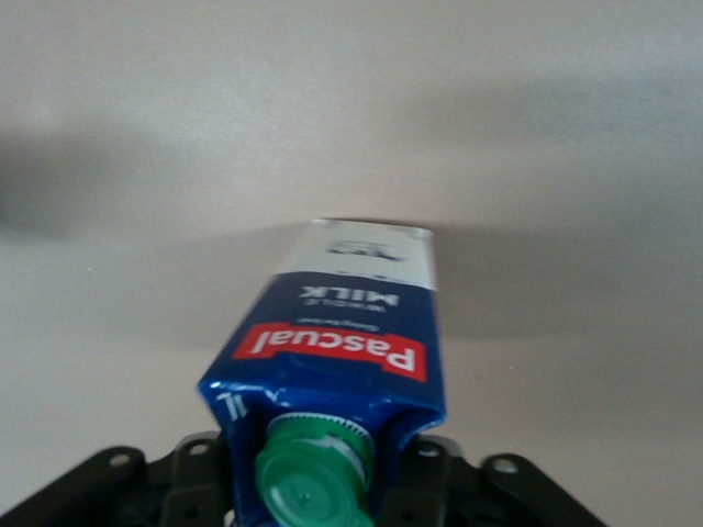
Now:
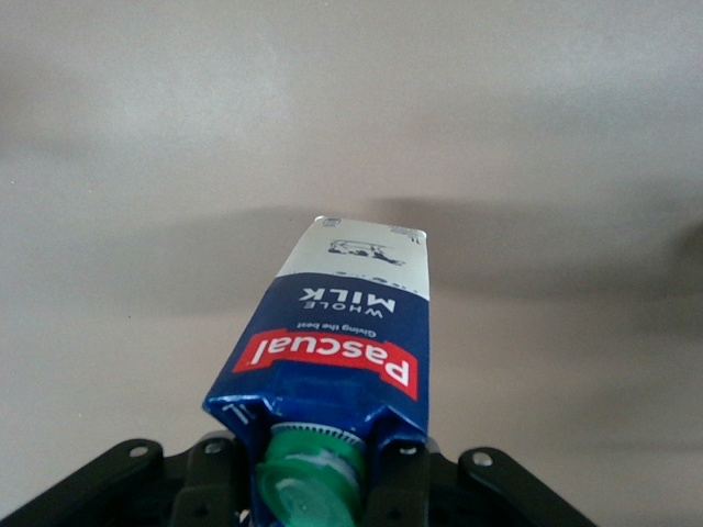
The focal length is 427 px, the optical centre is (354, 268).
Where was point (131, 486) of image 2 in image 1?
on the gripper
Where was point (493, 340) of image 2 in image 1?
[681, 463]
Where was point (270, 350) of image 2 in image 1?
moved
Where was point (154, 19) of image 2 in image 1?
[282, 76]
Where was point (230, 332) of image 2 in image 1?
hidden
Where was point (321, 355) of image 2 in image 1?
moved
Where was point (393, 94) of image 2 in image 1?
[588, 169]
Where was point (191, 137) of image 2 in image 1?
[317, 219]
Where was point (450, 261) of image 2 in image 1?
[636, 369]
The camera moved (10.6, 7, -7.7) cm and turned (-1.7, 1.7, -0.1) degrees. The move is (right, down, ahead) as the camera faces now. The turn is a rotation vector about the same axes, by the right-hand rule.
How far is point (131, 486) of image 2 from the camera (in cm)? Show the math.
Match in image 1: it moves with the camera, so can't triangulate
Depth ~ 10.1 cm
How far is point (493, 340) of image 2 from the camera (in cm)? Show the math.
Match in image 1: (681, 463)
Lens distortion: small
With the camera's turn undone = (681, 463) rotated by (1.7, -1.7, 0.1) degrees = (657, 444)
Parallax in x = 657 - 493 = 164 px
Pixels from centre = 657 - 354 = 303 px
Depth = (focal length * move right - pixels from centre * move ahead) / parallax = (427 * 10.6 - 303 * (-7.7)) / 164 = (4526.2 - (-2333.1)) / 164 = 6859.3 / 164 = 41.8 cm
